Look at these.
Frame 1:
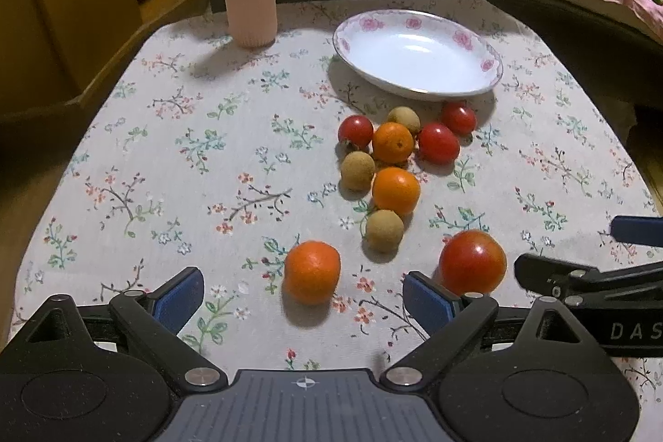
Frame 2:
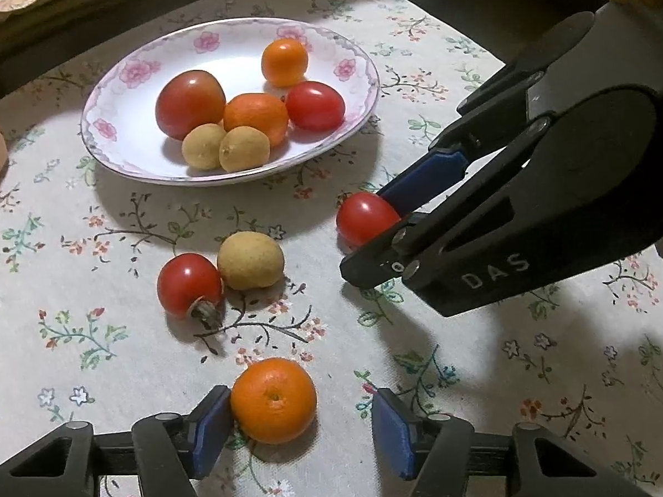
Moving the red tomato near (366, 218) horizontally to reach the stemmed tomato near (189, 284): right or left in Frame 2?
left
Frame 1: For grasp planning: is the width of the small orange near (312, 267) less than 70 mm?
yes
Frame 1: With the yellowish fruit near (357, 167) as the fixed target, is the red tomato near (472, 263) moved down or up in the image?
up
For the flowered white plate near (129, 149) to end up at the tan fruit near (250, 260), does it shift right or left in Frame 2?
right
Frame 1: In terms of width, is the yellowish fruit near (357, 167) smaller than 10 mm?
no
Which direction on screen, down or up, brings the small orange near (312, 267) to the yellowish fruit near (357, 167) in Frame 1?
up
